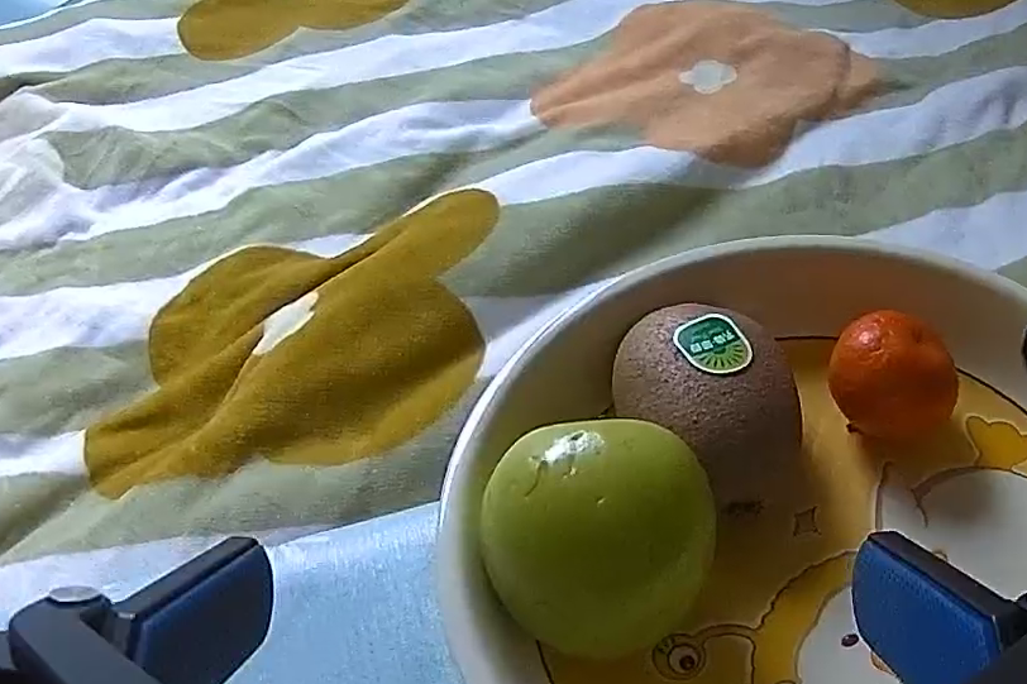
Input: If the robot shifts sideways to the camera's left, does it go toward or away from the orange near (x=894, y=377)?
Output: away from
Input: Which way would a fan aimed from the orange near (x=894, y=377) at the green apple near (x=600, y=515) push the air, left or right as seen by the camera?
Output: left
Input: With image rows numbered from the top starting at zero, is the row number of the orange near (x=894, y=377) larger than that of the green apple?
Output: no
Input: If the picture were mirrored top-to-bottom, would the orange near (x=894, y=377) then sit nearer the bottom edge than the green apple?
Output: yes
